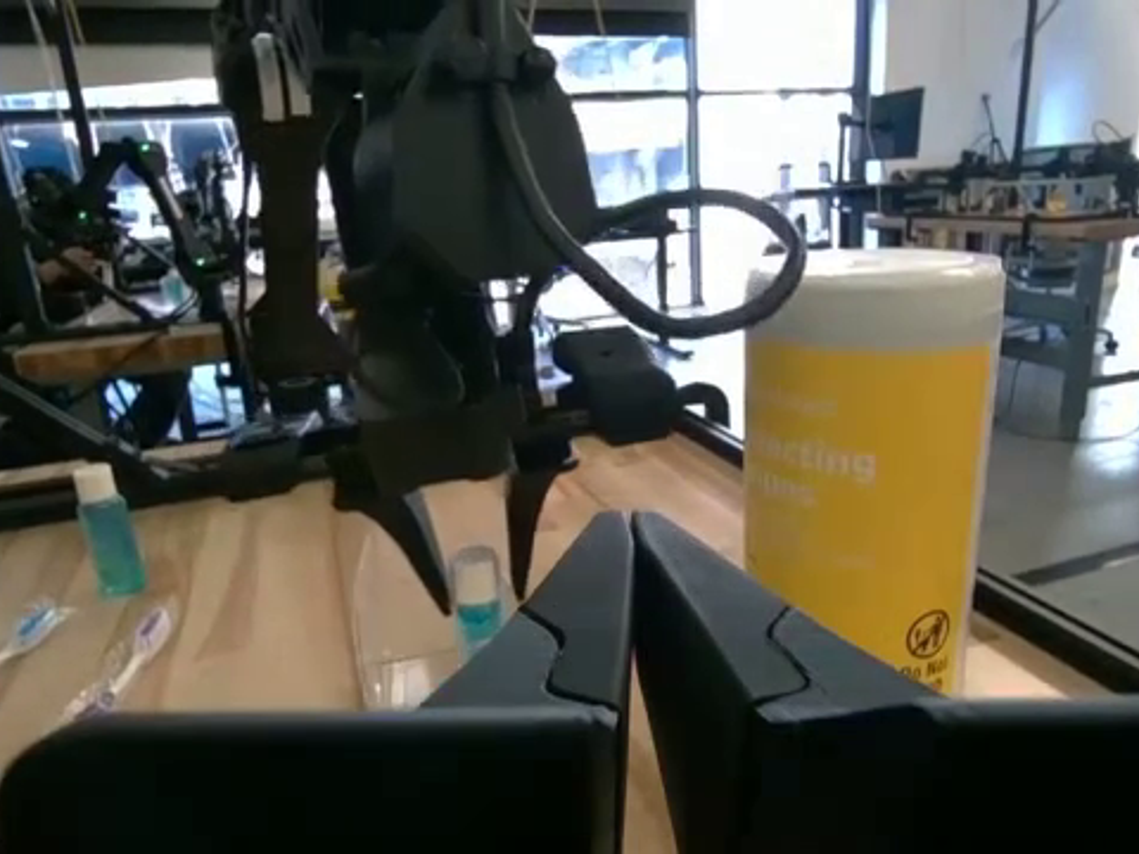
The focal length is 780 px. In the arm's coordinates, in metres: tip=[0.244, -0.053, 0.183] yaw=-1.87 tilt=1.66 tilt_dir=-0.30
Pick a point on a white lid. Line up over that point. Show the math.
White lid: at (886, 304)
Spot straight below the gripper: below the image
Gap right in the image ≈ 0.107 m
Gap up in the image ≈ 0.190 m
Image right, in the arm's axes = (cos(yaw), sin(yaw)) = (cos(-1.87), sin(-1.87)) = (-0.295, -0.956)
Image up, in the arm's axes = (-sin(yaw), cos(yaw)) = (0.956, -0.295)
Move = gap right × image right + gap up × image up = 0.107 × (-0.295, -0.956) + 0.190 × (0.956, -0.295) = (0.150, -0.158) m
New position = tip + move = (0.244, -0.053) + (0.150, -0.158) = (0.394, -0.211) m
Length of the move = √(0.150² + (-0.158)²) = 0.218 m
Already lined up (within 0.02 m)? 0.218 ≥ 0.02, so no
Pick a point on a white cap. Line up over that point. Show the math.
White cap: at (473, 591)
Spot straight below the gripper: below the image
Gap right in the image ≈ -0.064 m
Gap up in the image ≈ 0.215 m
Image right, in the arm's axes = (cos(yaw), sin(yaw)) = (cos(-1.87), sin(-1.87)) = (-0.295, -0.956)
Image up, in the arm's axes = (-sin(yaw), cos(yaw)) = (0.956, -0.295)
Move = gap right × image right + gap up × image up = -0.064 × (-0.295, -0.956) + 0.215 × (0.956, -0.295) = (0.224, -0.002) m
New position = tip + move = (0.244, -0.053) + (0.224, -0.002) = (0.468, -0.055) m
Length of the move = √(0.224² + (-0.002)²) = 0.224 m
Already lined up (within 0.02 m)? 0.224 ≥ 0.02, so no
